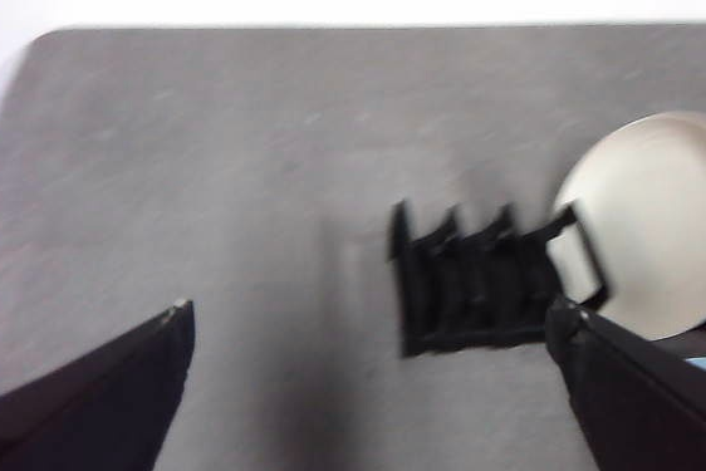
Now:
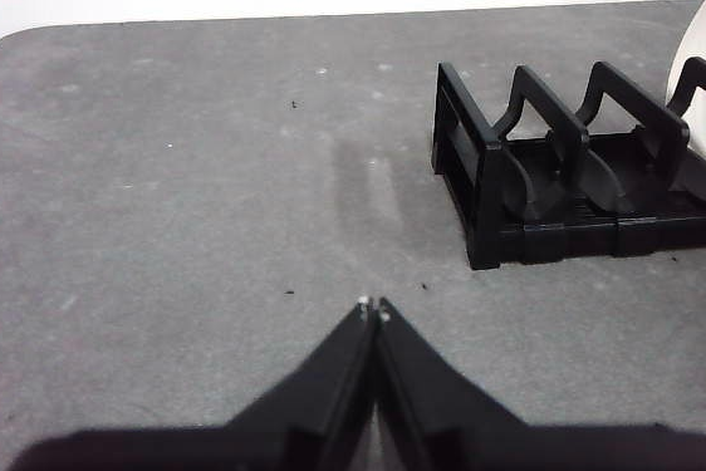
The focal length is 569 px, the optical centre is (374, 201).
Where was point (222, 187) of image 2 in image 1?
[239, 268]
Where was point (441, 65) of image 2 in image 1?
[396, 204]
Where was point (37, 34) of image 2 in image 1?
[60, 42]
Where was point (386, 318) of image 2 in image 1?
on the gripper
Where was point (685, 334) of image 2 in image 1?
[514, 417]
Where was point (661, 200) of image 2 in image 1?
[526, 315]
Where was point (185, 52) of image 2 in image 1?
[195, 82]
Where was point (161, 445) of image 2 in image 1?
on the gripper
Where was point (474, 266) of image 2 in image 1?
[405, 355]
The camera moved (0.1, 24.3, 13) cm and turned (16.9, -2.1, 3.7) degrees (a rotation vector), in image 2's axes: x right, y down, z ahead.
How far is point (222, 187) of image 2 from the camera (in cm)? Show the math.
In image 1: (239, 268)
Lens distortion: small
Corrected for the turn = (239, 268) rotated by (-16.9, 2.1, -3.7) degrees = (261, 457)
Parallax in y = 457 − 187 = 270 px
Pixels from centre = 457 − 201 = 256 px
Depth = (focal length × move down − pixels from centre × move ahead) / parallax = (569 × 24.3 − 256 × 13) / 270 = (13826.7 − 3328) / 270 = 10498.7 / 270 = 38.9 cm
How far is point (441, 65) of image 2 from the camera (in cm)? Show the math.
In image 1: (396, 204)
Lens distortion: small
Corrected for the turn = (396, 204) rotated by (-16.9, 2.1, -3.7) degrees = (424, 375)
Parallax in y = 375 − 65 = 310 px
Pixels from centre = 375 − 201 = 174 px
Depth = (focal length × move down − pixels from centre × move ahead) / parallax = (569 × 24.3 − 174 × 13) / 310 = (13826.7 − 2262) / 310 = 11564.7 / 310 = 37.3 cm
